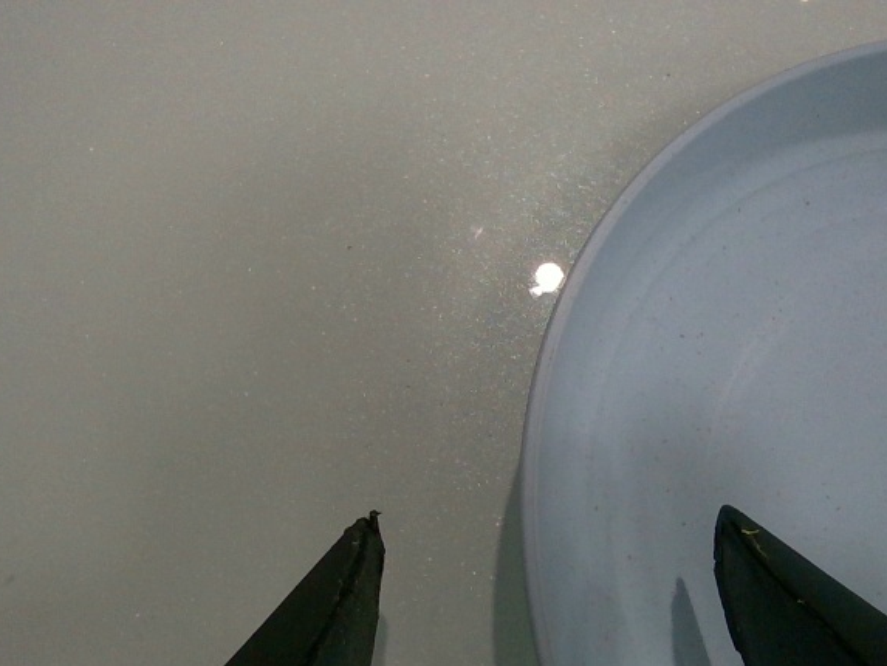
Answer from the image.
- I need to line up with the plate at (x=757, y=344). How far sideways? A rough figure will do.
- right by 0.05 m
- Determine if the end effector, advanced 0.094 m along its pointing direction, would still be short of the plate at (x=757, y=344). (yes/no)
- no
